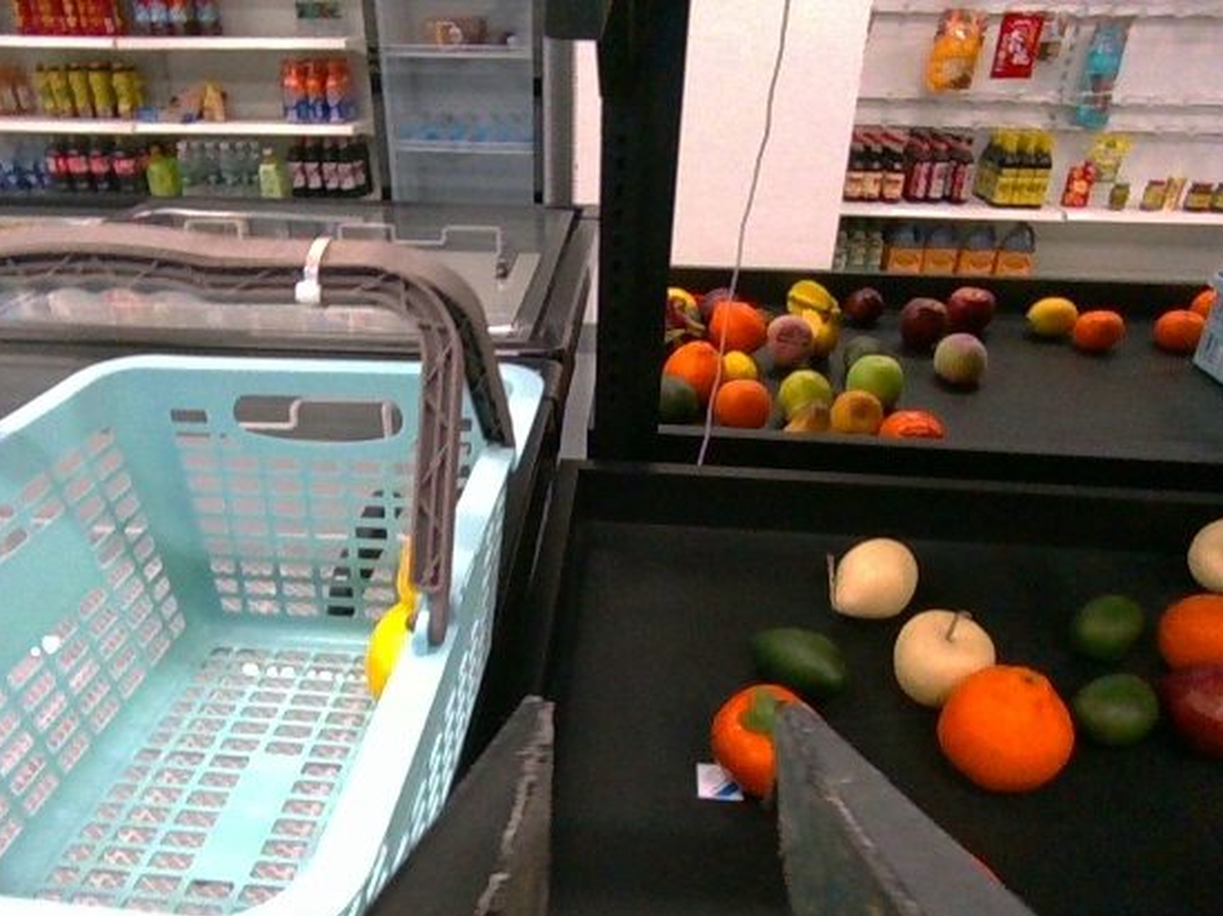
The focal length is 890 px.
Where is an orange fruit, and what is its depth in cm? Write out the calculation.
Pixel: (743, 405)
Opposite edges: (714, 403), (772, 403)
Apparent size = 772 - 714 = 58 px
Actual size ≈ 8.0 cm
Distance = focal length × actual size / apparent size = 890 × 8.0 / 58 = 122.8 cm
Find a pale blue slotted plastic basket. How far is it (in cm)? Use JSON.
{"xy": [145, 790], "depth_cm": 48.8}
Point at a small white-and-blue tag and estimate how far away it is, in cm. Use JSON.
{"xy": [714, 783], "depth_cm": 70.3}
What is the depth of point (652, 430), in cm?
102.5
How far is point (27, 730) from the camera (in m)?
0.457
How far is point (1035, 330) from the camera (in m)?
1.606
